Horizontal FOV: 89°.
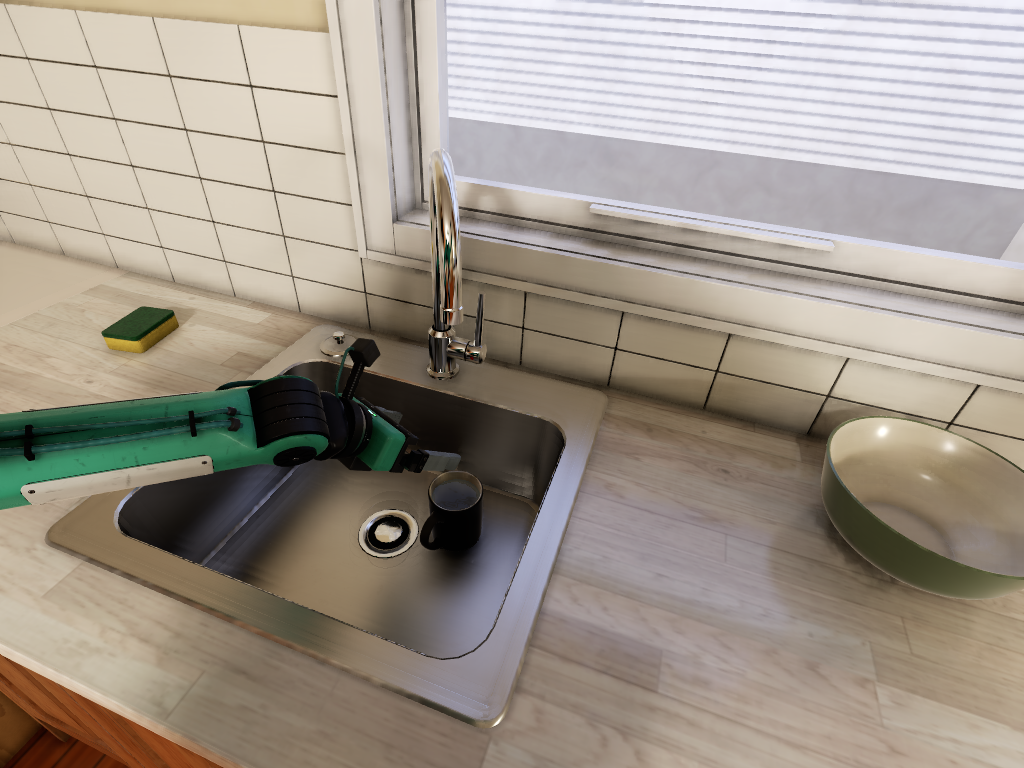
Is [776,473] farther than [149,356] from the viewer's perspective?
No

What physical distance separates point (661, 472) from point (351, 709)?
44.9 centimetres

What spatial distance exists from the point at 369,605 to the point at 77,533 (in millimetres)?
342

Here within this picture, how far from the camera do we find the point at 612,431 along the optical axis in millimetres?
755

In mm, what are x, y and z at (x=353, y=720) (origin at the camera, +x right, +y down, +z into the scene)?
(-135, 286, 441)

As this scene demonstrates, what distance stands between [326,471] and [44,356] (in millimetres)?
475

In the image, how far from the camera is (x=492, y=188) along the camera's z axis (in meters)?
0.787

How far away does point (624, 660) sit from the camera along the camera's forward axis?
49.3cm

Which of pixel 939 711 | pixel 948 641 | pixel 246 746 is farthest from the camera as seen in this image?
pixel 948 641

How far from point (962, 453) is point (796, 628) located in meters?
0.323

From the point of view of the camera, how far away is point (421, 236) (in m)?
0.789

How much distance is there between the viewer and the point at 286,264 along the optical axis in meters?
0.922

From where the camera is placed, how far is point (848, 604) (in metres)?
0.552

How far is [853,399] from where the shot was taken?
0.715 meters

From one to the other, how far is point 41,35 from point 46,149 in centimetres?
21.4

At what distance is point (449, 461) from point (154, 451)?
1.034ft

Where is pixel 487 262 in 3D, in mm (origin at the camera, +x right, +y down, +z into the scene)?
(-37, -182, 776)

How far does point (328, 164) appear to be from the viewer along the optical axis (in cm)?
78.3

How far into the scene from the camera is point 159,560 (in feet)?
1.802

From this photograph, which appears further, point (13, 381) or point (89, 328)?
point (89, 328)

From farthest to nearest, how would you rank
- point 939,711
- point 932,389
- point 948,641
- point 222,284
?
point 222,284 > point 932,389 > point 948,641 > point 939,711

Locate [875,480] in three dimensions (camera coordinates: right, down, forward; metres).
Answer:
(0.470, 0.125, 0.671)
